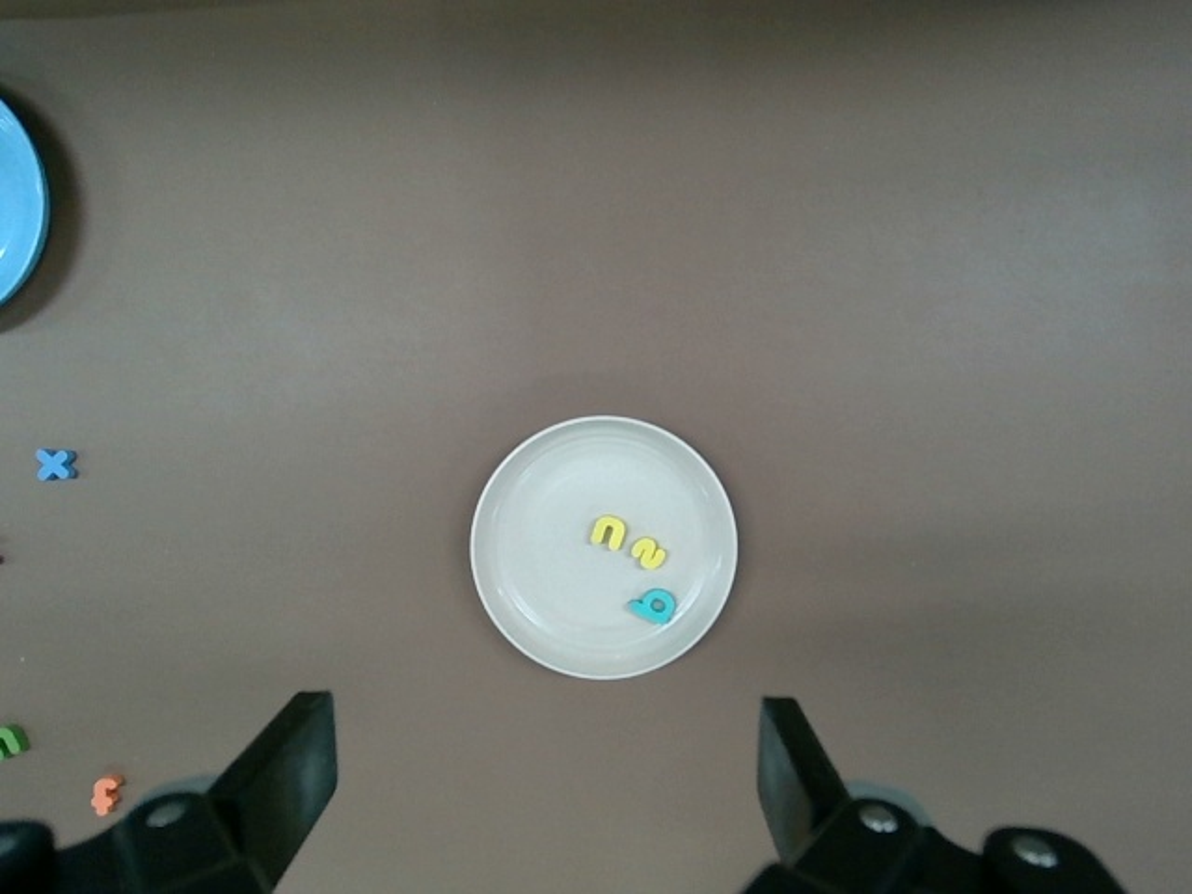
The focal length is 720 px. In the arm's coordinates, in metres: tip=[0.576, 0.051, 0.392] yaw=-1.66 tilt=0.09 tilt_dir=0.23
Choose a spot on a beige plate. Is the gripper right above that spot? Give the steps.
Beige plate: pixel (541, 559)
Going straight down, the gripper lands at: (596, 510)
Offset right in the image ~ -0.043 m
Offset up in the image ~ -0.038 m
Image right, in the arm's axes = (cos(yaw), sin(yaw)) = (cos(-1.66), sin(-1.66)) = (-0.089, -0.996)
Image up, in the arm's axes = (-sin(yaw), cos(yaw)) = (0.996, -0.089)
Move = offset right * image right + offset up * image up = -0.043 * (-0.089, -0.996) + (-0.038) * (0.996, -0.089) = (-0.034, 0.046) m
New position = tip + move = (0.576, 0.051) + (-0.034, 0.046) = (0.542, 0.097) m
Distance to move = sqrt((-0.034)**2 + 0.046**2) = 0.057 m
Lined up (within 0.02 m)? 0.057 >= 0.02, so no
